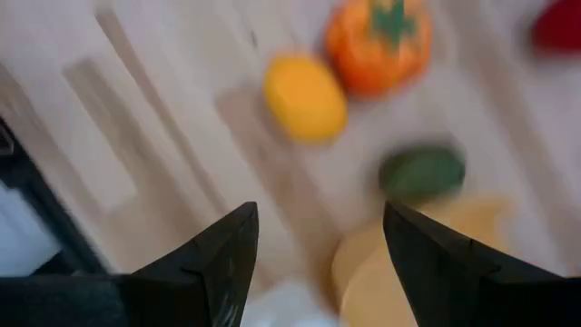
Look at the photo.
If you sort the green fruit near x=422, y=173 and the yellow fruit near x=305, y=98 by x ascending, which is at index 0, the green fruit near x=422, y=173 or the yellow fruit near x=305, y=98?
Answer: the yellow fruit
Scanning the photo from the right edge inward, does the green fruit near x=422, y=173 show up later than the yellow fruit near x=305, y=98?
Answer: no
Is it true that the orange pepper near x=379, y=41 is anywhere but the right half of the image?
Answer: no
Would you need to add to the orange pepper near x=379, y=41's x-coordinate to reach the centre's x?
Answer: no
